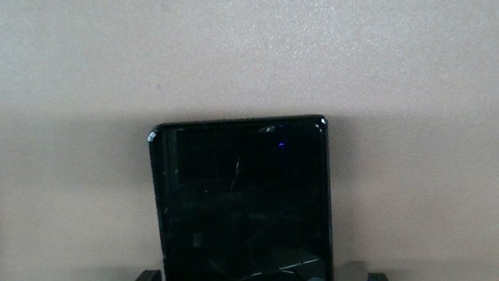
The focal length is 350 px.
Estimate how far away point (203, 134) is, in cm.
13.2
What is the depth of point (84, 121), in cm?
14.3
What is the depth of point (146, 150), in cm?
14.5
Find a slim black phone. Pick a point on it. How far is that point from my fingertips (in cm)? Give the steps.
Where the fingertips would meet: at (265, 280), depth ≈ 16.4 cm
Slim black phone: at (242, 235), depth ≈ 13.9 cm
Forward = object depth − fingertip depth = 13.9 − 16.4 = -2.5 cm
Right of the fingertips ≈ -0.8 cm
Down from the fingertips ≈ -2.7 cm
Distance = √(forward² + right² + down²) = √((-2.5)² + (-0.8)² + (-2.7)²) = 3.8 cm
